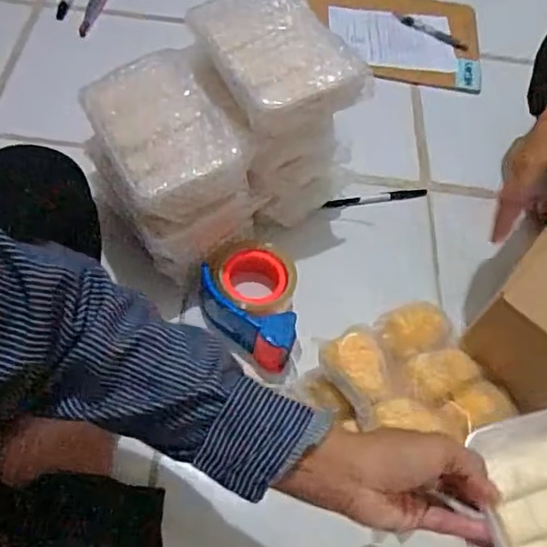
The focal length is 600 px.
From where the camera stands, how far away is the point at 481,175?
102.0 cm

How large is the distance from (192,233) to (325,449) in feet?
0.99

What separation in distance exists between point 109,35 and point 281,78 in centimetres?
56.9

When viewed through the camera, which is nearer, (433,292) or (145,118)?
(145,118)

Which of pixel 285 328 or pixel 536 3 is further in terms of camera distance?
pixel 536 3

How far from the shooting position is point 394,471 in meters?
0.40

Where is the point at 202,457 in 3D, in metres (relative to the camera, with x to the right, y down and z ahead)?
(-0.048, 0.122, 0.397)

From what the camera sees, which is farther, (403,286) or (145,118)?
(403,286)

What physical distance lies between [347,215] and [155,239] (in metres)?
0.29

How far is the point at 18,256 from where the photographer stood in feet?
1.14

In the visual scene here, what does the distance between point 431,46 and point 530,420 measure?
0.76m

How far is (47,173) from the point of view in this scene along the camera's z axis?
628 mm

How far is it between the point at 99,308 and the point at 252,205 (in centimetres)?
28.8

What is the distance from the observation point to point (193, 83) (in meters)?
0.63

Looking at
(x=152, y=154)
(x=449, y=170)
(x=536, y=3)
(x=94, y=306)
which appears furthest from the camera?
(x=536, y=3)

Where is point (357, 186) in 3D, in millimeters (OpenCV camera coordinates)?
(114, -118, 811)

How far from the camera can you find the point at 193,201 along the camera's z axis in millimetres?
591

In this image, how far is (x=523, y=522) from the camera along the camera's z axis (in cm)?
41.1

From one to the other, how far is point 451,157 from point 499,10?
1.565 feet

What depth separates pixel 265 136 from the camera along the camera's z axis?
608 millimetres

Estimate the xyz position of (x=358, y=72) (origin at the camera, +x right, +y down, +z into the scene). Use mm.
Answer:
(85, -201, 594)

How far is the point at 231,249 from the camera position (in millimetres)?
683

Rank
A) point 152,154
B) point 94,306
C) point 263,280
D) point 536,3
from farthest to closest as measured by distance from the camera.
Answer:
point 536,3
point 263,280
point 152,154
point 94,306
